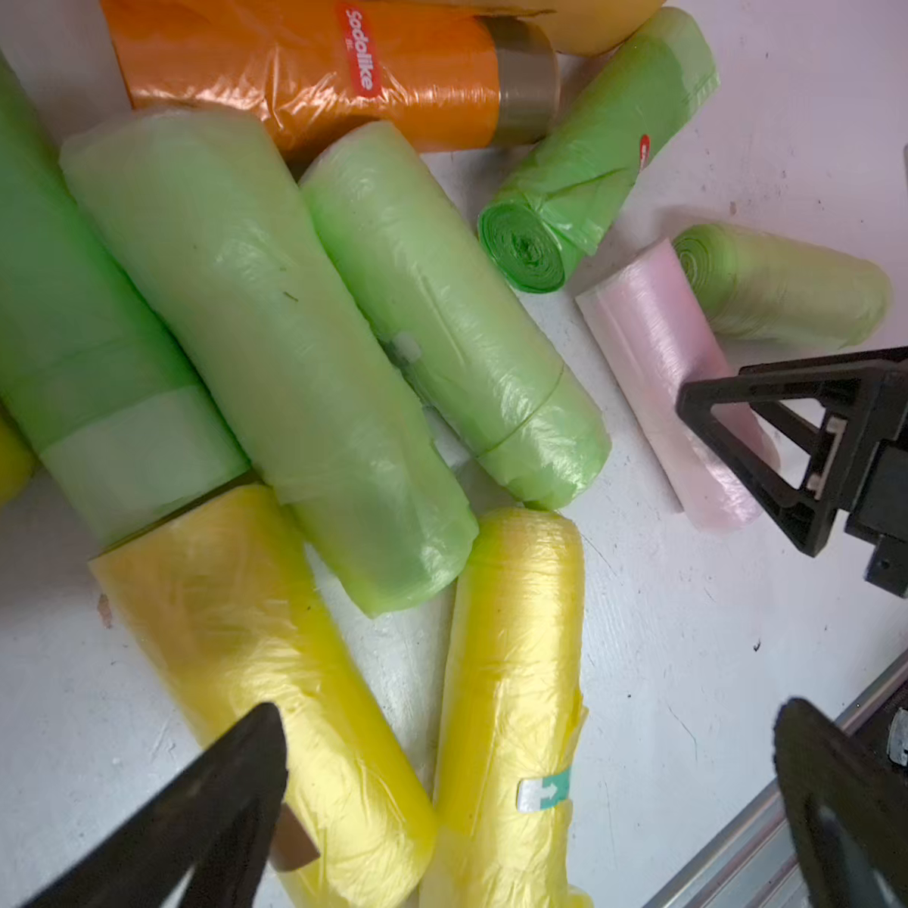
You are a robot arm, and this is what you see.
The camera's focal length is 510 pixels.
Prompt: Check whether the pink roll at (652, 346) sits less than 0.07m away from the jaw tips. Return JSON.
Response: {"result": false}

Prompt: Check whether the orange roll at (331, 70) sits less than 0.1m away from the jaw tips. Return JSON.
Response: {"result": false}

